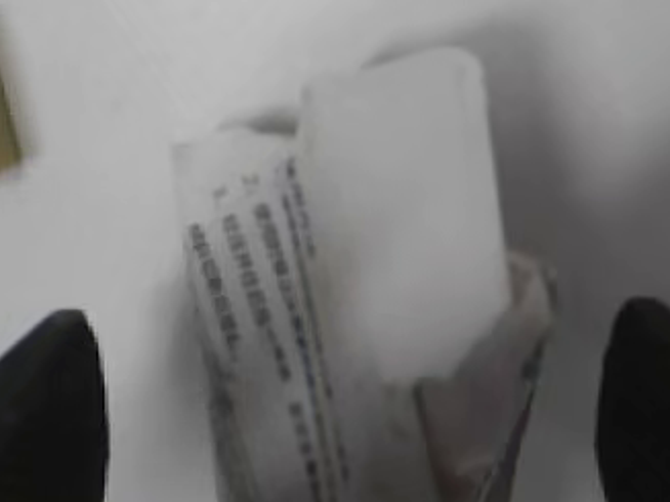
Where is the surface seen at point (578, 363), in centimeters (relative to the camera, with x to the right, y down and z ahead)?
(3.2, 1.5, 13.2)

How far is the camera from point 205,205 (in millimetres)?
126

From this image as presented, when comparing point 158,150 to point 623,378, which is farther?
point 158,150

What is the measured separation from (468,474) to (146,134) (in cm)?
6.0

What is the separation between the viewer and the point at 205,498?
0.501 ft

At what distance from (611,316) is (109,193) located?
2.69 inches

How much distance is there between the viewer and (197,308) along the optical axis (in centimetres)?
13.0

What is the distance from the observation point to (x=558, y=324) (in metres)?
0.13

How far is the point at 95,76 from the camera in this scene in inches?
5.16

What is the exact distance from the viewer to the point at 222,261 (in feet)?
0.42

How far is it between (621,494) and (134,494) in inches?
2.93

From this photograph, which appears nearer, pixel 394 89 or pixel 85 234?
pixel 394 89

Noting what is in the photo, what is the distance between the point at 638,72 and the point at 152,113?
62 mm

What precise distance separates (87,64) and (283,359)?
0.151ft

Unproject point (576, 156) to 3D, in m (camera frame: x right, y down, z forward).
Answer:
(0.030, -0.012, 0.122)

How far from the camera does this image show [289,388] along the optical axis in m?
0.13

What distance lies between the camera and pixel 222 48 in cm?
12.6

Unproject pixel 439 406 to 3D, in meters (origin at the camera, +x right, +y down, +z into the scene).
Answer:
(0.012, 0.018, 0.120)

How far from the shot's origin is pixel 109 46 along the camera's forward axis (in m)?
0.13

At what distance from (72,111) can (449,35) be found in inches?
2.01

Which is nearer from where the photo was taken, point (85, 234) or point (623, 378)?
point (623, 378)
